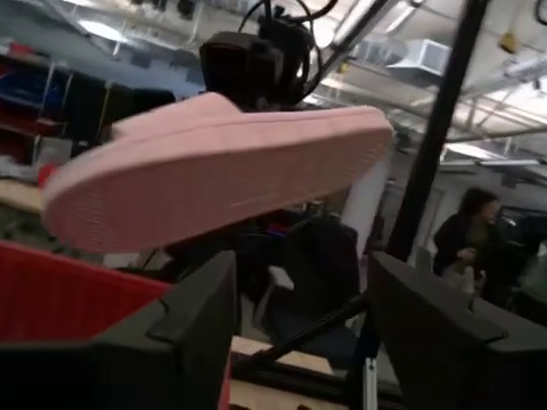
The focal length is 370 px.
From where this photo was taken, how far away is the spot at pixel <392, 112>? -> 5.06 meters
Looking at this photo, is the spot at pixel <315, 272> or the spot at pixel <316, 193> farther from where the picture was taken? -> the spot at pixel <315, 272>
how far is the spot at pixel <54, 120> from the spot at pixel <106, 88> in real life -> 0.76 meters
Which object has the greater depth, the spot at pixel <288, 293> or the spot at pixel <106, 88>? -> the spot at pixel <106, 88>
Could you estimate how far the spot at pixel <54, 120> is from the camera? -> 4.46 meters
